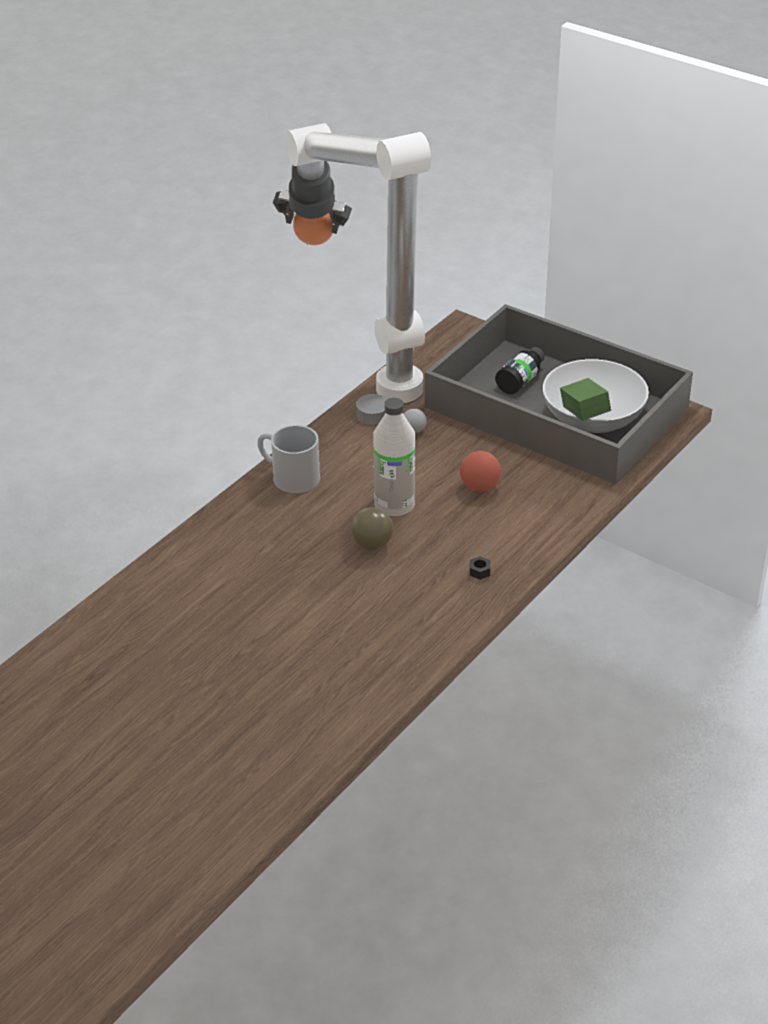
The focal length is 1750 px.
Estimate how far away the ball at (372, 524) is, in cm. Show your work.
Actual span ≈ 6.6 cm
Endpoints: (372, 507), (372, 549)
Span in pixels = 549 - 507 = 42 px
Depth = focal length × actual span / span in pixels = 1750 × 6.6 / 42 = 275.0 cm
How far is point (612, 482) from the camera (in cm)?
288.3
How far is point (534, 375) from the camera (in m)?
3.09
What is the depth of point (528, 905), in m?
3.12
